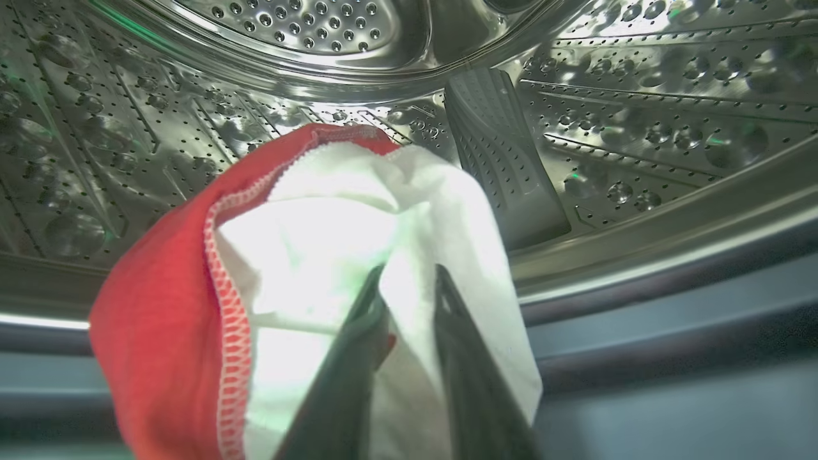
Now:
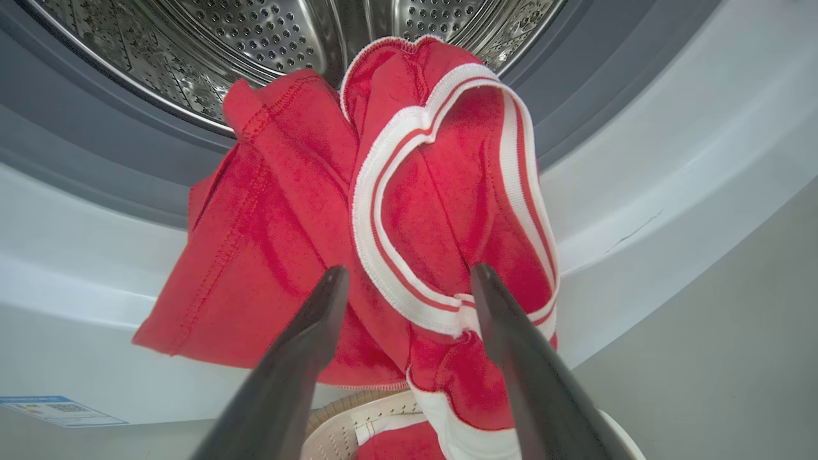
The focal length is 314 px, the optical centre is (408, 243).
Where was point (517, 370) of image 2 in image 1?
on the gripper
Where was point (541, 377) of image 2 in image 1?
on the gripper
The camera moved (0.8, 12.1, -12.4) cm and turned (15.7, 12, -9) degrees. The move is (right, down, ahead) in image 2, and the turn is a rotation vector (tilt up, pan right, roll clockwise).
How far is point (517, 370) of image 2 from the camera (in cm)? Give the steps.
Match in image 1: it moves with the camera, so can't triangulate
Depth: about 7.1 cm
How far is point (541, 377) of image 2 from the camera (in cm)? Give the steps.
Match in image 1: it moves with the camera, so can't triangulate
Depth: about 6.6 cm
